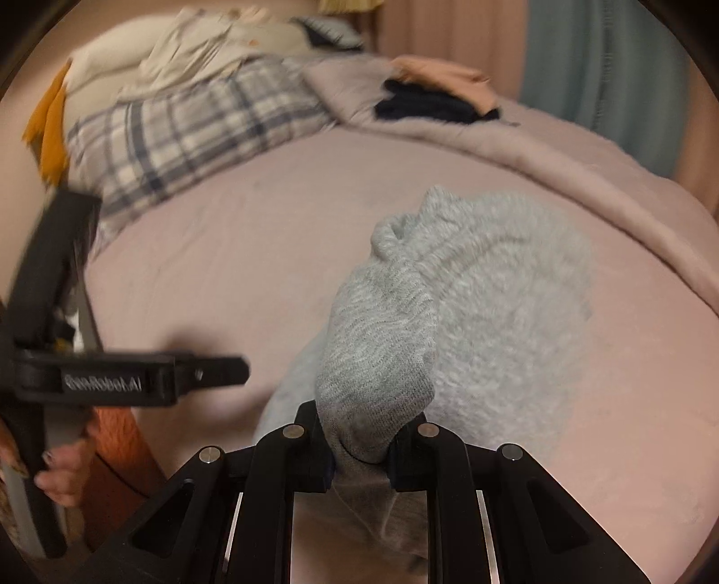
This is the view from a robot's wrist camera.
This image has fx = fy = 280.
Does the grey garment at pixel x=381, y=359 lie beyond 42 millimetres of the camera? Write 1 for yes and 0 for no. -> 1
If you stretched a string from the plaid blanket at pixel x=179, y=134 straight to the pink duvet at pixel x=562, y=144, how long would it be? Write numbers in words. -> nine hundred millimetres
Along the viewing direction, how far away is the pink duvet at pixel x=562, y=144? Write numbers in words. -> four hundred ninety-three millimetres
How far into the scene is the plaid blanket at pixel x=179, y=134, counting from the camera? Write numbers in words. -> three hundred sixty-five millimetres
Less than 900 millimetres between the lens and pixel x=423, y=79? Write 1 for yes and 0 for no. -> 1
